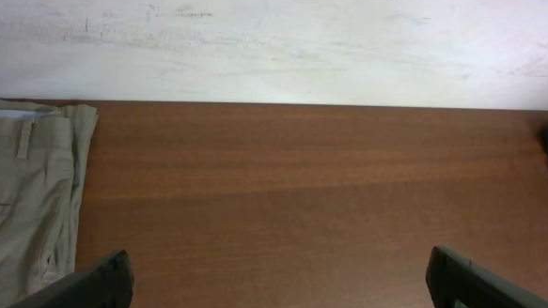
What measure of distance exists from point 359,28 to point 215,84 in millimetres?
213

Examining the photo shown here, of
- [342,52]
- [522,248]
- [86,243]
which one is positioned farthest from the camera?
[522,248]

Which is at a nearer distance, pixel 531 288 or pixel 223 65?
pixel 223 65

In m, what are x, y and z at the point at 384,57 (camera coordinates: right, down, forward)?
(0.162, -0.141, 0.443)

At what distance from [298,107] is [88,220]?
349 millimetres

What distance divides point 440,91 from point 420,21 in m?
0.21

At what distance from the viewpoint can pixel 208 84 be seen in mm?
449

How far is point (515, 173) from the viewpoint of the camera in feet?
1.95

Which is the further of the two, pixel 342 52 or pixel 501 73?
pixel 501 73

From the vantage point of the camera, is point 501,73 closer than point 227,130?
No

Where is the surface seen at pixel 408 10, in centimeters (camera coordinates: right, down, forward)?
(16.3, -17.4, 36.5)

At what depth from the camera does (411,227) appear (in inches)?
19.14

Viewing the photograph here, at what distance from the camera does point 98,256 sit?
36.7 cm

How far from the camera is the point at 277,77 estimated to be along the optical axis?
0.46 meters

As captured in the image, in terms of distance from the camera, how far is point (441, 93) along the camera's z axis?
56.2cm

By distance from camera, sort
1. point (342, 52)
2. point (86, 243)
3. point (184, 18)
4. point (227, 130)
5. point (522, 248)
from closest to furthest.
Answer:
1. point (184, 18)
2. point (86, 243)
3. point (342, 52)
4. point (227, 130)
5. point (522, 248)

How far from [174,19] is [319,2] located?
0.16 m

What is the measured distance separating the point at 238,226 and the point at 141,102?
0.23 m

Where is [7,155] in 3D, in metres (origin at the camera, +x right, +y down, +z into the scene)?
(-0.316, 0.002, 0.367)

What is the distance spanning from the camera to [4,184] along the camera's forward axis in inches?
13.90

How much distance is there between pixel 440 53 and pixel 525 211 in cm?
36.5

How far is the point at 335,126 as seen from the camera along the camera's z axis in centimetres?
53.1

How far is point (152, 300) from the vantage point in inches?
14.25
